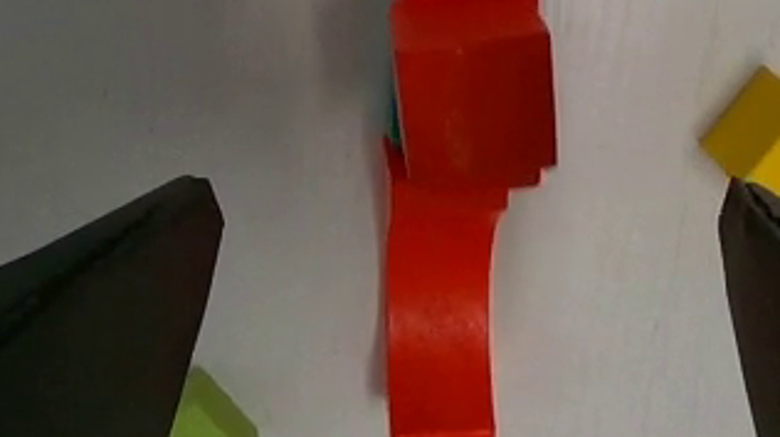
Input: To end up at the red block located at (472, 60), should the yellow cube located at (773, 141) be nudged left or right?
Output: left
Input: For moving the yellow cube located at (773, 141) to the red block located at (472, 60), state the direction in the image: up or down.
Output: up
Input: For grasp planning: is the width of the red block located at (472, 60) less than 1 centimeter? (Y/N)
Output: N
